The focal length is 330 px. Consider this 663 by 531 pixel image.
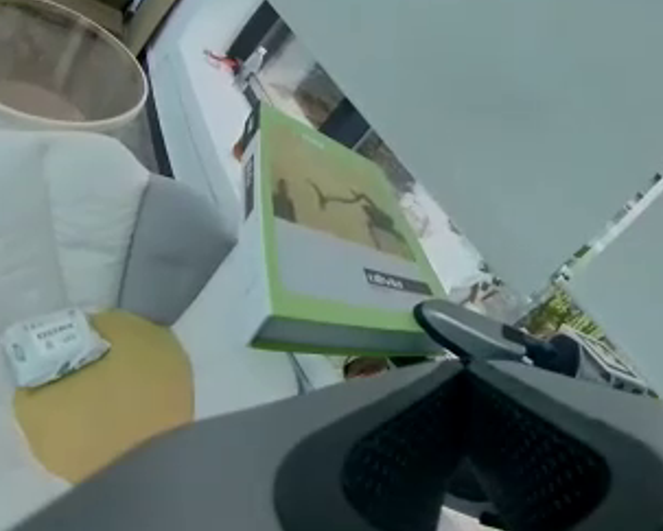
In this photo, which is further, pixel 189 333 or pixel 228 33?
pixel 228 33

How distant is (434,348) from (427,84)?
32.71 inches

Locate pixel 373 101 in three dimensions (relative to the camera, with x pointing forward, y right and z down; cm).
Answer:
(93.5, 10.1, -49.5)

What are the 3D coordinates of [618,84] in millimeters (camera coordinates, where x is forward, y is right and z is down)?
(478, 624, -411)

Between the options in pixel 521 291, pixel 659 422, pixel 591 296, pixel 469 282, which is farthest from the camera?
pixel 469 282

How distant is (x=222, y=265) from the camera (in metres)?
0.896

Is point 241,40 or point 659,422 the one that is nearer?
point 659,422

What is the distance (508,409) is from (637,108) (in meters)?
0.812

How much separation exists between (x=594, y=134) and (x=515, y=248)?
13.20 inches

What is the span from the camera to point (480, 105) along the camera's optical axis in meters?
0.715

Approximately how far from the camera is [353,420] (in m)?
0.081

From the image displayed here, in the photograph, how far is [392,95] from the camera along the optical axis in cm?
89.0

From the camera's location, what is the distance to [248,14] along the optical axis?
1458mm

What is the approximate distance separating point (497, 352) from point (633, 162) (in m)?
0.663

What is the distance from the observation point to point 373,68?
0.935m

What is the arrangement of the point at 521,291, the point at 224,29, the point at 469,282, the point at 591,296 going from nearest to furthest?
the point at 591,296 < the point at 521,291 < the point at 469,282 < the point at 224,29

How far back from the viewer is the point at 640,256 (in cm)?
49.5

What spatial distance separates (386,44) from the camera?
89.9cm

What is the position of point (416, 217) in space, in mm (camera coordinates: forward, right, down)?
(1195, 307, -175)

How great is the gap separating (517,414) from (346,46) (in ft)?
3.973

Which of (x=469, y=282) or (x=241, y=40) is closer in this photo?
(x=469, y=282)

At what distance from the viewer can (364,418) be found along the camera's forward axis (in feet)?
0.268

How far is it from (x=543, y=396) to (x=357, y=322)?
13.4 cm
